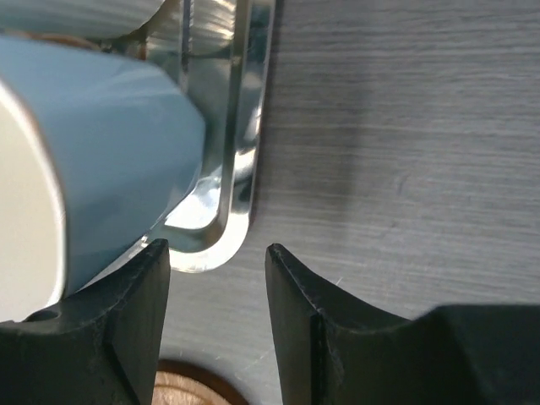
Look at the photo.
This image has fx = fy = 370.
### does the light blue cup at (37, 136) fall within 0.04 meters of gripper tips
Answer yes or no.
no

